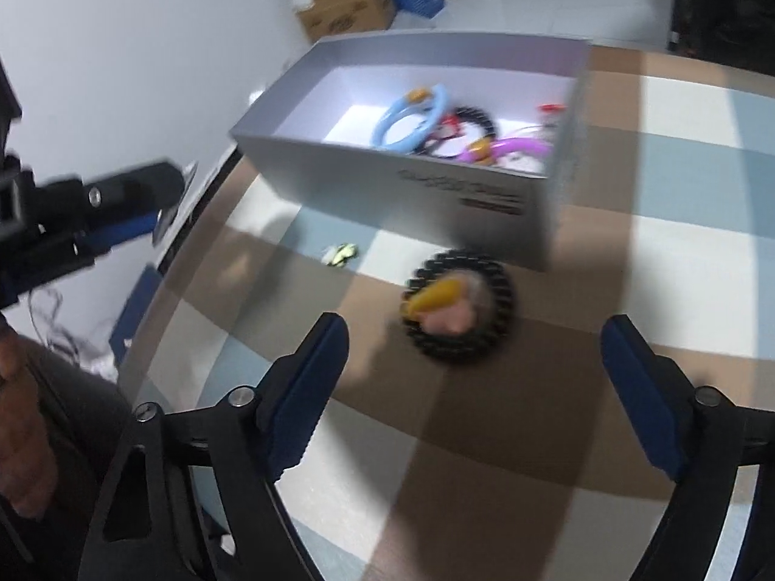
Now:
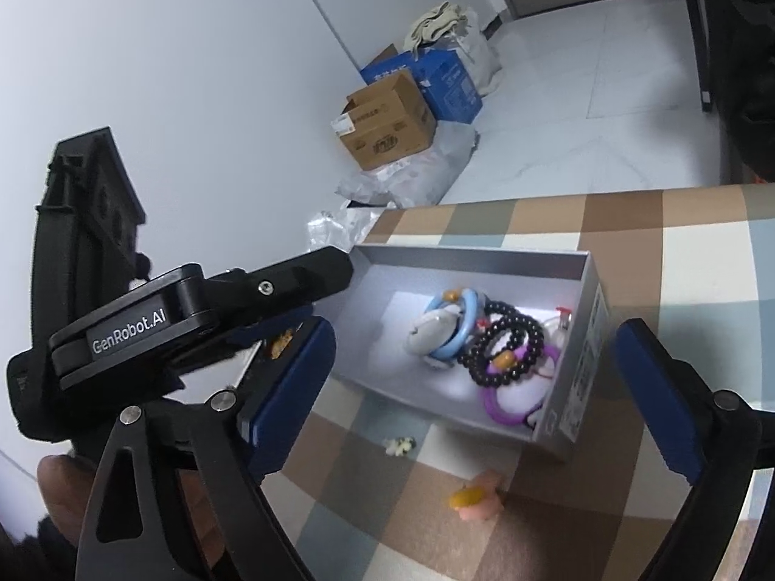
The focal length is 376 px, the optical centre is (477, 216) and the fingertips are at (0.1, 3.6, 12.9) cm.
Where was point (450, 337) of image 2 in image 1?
[414, 130]
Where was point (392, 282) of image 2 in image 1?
[352, 90]
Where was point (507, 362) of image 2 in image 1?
[483, 152]
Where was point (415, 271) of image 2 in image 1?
[382, 71]
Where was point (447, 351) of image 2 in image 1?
[410, 142]
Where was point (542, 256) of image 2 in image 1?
[530, 45]
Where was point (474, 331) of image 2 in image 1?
[442, 128]
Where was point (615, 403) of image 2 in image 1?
[599, 213]
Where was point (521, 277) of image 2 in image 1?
[503, 72]
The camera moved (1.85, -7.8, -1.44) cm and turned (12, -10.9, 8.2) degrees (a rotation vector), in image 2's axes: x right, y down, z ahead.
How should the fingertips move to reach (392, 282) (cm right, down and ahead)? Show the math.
Match in image 1: (352, 90)
Lens distortion: too large to triangulate
Depth by eye ≈ 29.6 cm
Right of the camera ≈ -6.9 cm
Down from the camera ≈ 5.4 cm
From the fingertips = (right, down, depth) − fingertips = (-6.9, 5.4, 29.6) − (0.1, 3.6, 12.9) = (-7.0, 1.8, 16.7) cm
Would closing now pinch that exact spot? no
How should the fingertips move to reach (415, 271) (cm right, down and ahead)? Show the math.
Match in image 1: (382, 71)
Lens distortion: too large to triangulate
Depth by eye ≈ 26.6 cm
Right of the camera = (x − centre x) × depth / focal length = (415 − 477) × 26.6 / 376 = -4.4 cm
Down from the camera = (y − centre y) × depth / focal length = (271 − 216) × 26.6 / 376 = 3.9 cm
From the fingertips = (right, down, depth) − fingertips = (-4.4, 3.9, 26.6) − (0.1, 3.6, 12.9) = (-4.5, 0.3, 13.7) cm
Would closing now pinch that exact spot? no
